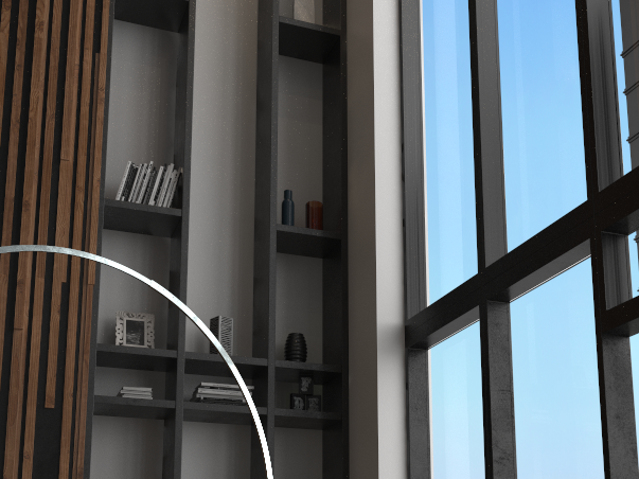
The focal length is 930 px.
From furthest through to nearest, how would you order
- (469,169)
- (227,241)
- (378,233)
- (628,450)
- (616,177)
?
1. (227,241)
2. (378,233)
3. (469,169)
4. (616,177)
5. (628,450)

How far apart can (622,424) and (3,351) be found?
295 cm

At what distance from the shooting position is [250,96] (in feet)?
20.1

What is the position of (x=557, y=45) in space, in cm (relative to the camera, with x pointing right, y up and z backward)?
(104, 83, -421)

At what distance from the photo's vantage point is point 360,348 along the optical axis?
5.19 metres

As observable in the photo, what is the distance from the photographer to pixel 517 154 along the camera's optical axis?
4.39m

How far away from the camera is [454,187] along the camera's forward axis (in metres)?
4.98

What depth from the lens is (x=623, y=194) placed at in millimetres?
3398

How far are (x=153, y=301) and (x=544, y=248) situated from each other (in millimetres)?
2486

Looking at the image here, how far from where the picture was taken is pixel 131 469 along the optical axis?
16.5ft

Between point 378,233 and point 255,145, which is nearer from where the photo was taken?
point 378,233

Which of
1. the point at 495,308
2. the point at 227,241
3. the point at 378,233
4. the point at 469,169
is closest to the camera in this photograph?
the point at 495,308

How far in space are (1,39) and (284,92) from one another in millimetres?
1798

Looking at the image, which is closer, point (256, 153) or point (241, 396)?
point (241, 396)

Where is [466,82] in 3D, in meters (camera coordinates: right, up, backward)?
(0.77, 0.80, -5.02)

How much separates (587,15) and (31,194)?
2.80m

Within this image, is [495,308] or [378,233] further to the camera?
[378,233]

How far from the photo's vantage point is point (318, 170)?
6122 mm

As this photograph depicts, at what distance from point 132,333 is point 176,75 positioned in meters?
1.73

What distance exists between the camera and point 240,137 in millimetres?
6014

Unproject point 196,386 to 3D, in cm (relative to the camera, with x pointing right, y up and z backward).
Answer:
(-71, -84, -533)

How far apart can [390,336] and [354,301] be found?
0.44 m

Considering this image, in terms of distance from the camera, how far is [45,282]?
477 cm
